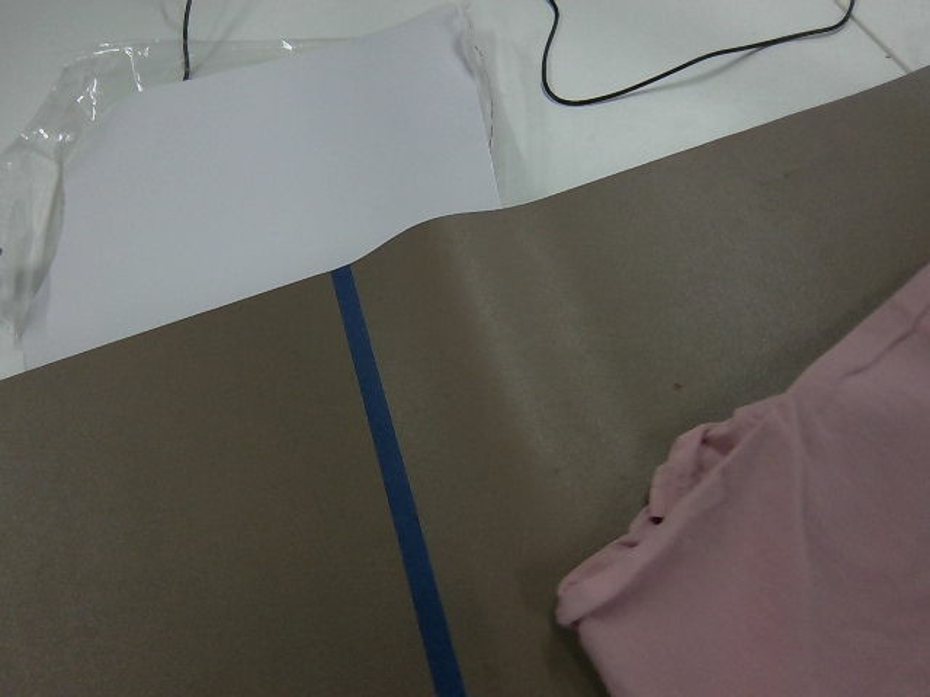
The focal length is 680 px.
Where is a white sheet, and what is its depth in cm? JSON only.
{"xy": [227, 188], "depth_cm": 50.3}
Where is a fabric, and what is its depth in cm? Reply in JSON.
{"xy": [770, 572], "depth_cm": 23.6}
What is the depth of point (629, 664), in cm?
22.9
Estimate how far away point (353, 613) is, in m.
0.250
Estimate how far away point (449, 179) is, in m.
0.465
